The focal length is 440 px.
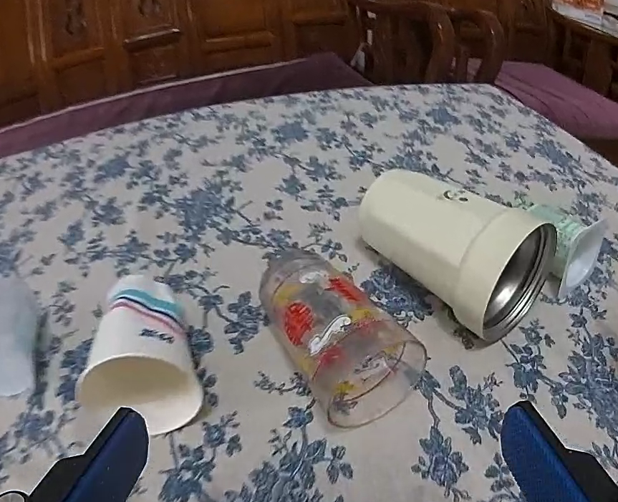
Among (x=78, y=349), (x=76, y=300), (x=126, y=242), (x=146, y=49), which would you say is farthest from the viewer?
(x=146, y=49)

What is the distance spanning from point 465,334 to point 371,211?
0.377 feet

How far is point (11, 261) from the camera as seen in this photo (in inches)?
14.79

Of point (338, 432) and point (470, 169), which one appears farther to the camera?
point (470, 169)

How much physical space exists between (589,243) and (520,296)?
8.7 cm

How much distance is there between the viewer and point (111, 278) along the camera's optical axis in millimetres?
351

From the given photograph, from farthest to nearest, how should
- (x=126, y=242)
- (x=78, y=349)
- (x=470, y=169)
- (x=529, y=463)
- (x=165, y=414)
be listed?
(x=470, y=169) → (x=126, y=242) → (x=78, y=349) → (x=165, y=414) → (x=529, y=463)

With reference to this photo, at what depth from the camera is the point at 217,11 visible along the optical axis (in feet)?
3.721

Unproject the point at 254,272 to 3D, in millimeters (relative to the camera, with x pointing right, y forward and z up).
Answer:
(-44, 353, -17)

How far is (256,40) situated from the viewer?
47.03 inches

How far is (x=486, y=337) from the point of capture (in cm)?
28.3

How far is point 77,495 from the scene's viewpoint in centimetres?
7.1

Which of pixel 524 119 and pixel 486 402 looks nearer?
pixel 486 402

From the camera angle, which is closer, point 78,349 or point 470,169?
point 78,349

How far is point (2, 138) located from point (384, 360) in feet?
4.030

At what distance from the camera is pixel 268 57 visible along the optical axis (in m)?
1.226

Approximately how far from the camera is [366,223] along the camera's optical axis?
13.30 inches

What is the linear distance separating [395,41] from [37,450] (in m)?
1.025

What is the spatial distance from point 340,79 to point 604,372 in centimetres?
100.5

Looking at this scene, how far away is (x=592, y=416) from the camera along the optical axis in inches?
9.23

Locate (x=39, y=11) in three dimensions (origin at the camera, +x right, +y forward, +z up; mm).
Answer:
(-797, 978, 723)

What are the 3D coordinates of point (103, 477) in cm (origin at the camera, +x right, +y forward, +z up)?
(-4.8, 8.4, -5.1)

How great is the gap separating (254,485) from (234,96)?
0.956 m
